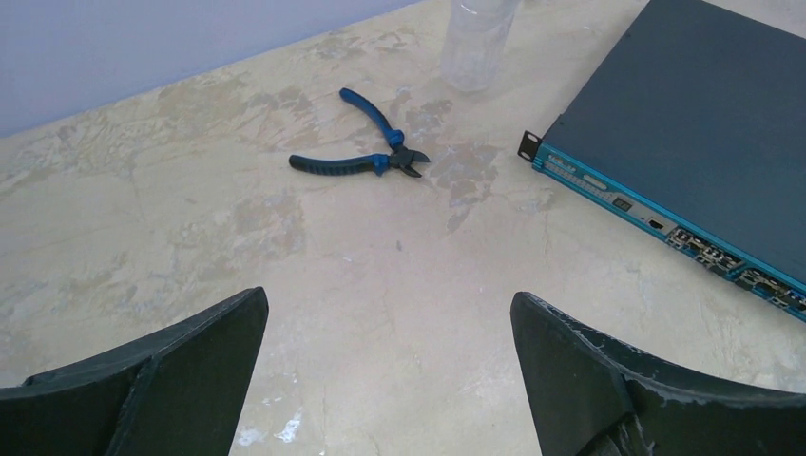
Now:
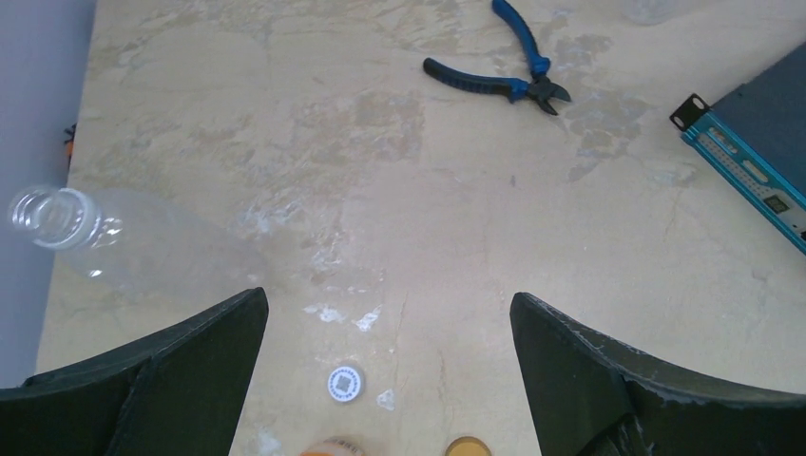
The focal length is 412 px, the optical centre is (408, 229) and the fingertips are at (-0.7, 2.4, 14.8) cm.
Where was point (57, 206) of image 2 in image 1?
out of view
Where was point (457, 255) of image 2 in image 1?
[364, 332]
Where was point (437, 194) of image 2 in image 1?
[331, 278]
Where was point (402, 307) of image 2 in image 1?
[322, 403]
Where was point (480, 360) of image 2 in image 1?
[413, 432]
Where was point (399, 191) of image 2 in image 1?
[294, 286]
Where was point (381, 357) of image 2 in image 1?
out of view
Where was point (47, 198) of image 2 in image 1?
out of view
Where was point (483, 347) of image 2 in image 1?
[412, 418]
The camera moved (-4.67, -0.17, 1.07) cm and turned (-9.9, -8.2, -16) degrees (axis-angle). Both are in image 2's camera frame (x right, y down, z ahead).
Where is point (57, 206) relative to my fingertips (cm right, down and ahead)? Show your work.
In image 1: out of view, so can't triangulate
Depth ≈ 20.6 cm
Right of the camera ≈ -17.8 cm
Down from the camera ≈ -1.2 cm
Offset = (right, down, depth) - fingertips = (-17.8, -1.2, 20.6) - (-0.7, 2.4, 14.8) = (-17.1, -3.6, 5.8) cm
If I closed now, would that point be between the fingertips? no
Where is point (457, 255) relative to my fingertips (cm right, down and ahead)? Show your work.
In image 1: (364, 332)
Lens distortion: small
Corrected for the turn = (364, 332) rotated by (9.9, 8.2, 16) degrees = (407, 252)
Shift in x = 407 - 457 = -50 px
Pixels from centre = 407 - 408 = -1 px
Depth = (focal length × move right - pixels from centre × move ahead) / shift = (412 × (-4.67) - (-1) × 1.07) / (-50) = (-1924.04 - (-1.07)) / (-50) = -1922.97 / (-50) = 38.5 cm
Right of the camera = (x - centre x) × depth / focal length = (457 - 408) × 38.5 / 412 = 4.6 cm
Down from the camera = (y - centre y) × depth / focal length = (255 - 229) × 38.5 / 412 = 2.4 cm
Offset = (right, down, depth) - fingertips = (4.6, 2.4, 38.5) - (-0.7, 2.4, 14.8) = (5.3, 0.0, 23.7) cm
If I closed now, would that point be between the fingertips? no
